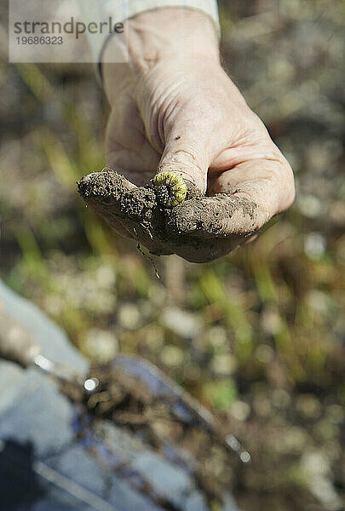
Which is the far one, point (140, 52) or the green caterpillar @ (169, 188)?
point (140, 52)
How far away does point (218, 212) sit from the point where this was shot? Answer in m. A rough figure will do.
0.38 m
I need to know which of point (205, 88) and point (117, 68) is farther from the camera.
point (117, 68)
